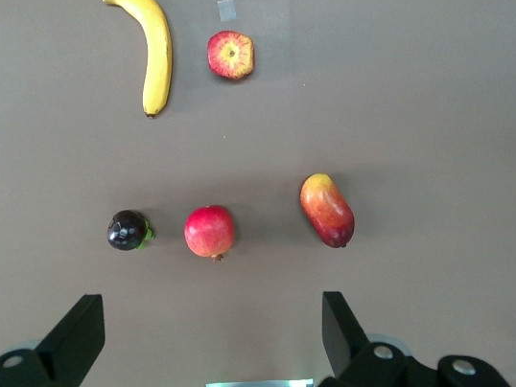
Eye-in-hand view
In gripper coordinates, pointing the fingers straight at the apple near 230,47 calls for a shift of 0.2 cm to the left and 19.0 cm up.
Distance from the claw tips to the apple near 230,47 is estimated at 42.2 cm.
